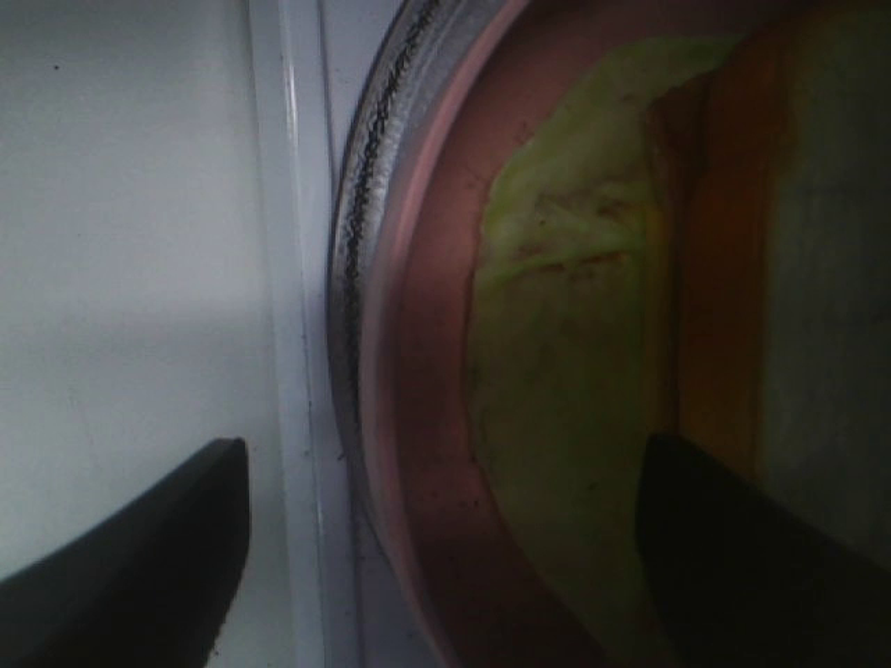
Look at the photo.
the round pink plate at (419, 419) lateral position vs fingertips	Left: 0.5cm.
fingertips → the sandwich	5.2cm.
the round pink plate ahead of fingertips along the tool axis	3.1cm.
